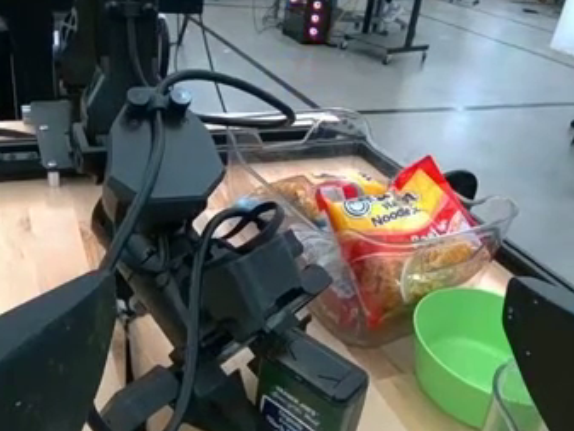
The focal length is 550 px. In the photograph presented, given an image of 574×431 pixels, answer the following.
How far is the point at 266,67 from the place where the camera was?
4307mm

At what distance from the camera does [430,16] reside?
20.515 ft

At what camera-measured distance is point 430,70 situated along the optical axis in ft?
15.911

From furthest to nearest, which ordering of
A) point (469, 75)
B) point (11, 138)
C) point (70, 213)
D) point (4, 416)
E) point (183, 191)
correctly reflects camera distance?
point (469, 75), point (11, 138), point (70, 213), point (183, 191), point (4, 416)

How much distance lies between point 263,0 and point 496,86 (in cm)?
267.5

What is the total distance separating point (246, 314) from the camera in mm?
304

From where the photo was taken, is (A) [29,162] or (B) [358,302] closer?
(B) [358,302]

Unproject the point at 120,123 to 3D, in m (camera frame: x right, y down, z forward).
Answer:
(-0.090, -0.050, 0.294)

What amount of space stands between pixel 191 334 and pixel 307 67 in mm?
4355

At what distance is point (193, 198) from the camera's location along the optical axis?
28.9 centimetres

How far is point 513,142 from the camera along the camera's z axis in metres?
3.632

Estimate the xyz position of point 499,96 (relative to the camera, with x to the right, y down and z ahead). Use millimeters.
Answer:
(1680, -945, 4432)

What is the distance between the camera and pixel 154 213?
0.949 ft

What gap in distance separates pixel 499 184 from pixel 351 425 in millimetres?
2925

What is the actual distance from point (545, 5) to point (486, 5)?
60.6 centimetres

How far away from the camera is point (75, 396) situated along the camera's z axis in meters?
0.089

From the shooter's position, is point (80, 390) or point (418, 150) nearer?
point (80, 390)

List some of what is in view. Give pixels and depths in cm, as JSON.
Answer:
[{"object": "dark ground black pepper tin", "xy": [305, 409], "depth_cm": 31.1}]
